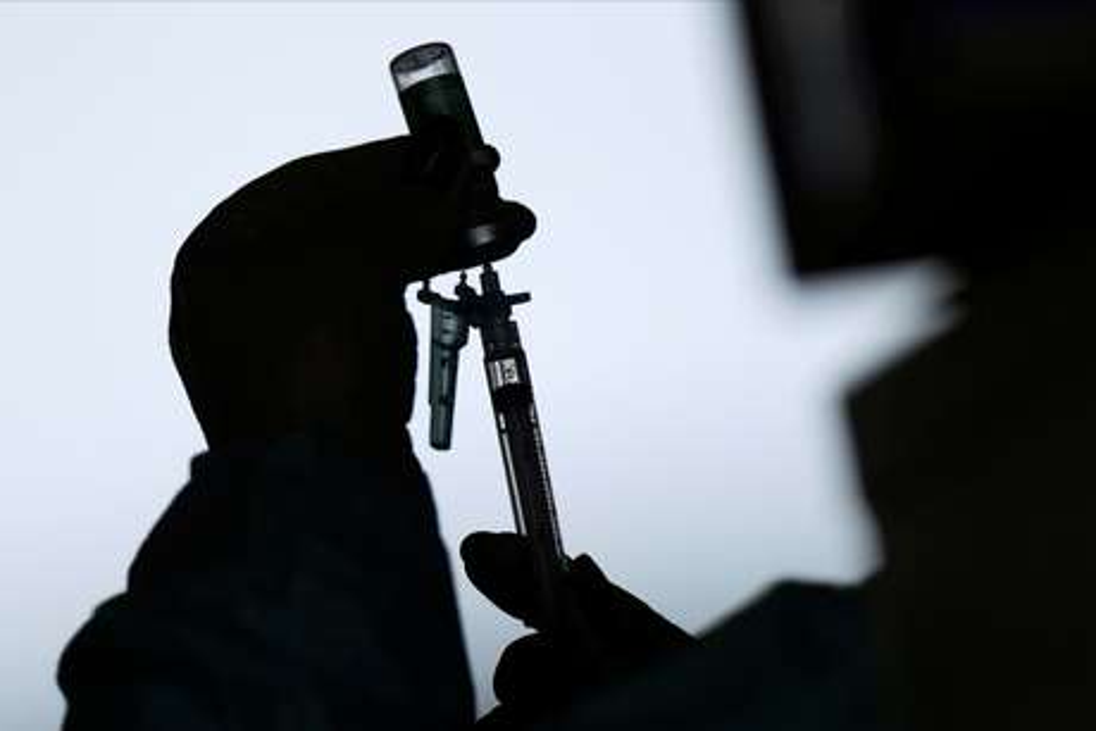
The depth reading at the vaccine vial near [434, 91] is 546 mm.
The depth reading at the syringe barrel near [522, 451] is 544 mm.
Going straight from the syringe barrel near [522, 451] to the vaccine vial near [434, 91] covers 95 mm.
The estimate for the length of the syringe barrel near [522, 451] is 73 mm.
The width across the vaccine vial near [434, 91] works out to 17 mm.
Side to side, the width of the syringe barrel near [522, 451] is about 10 mm.
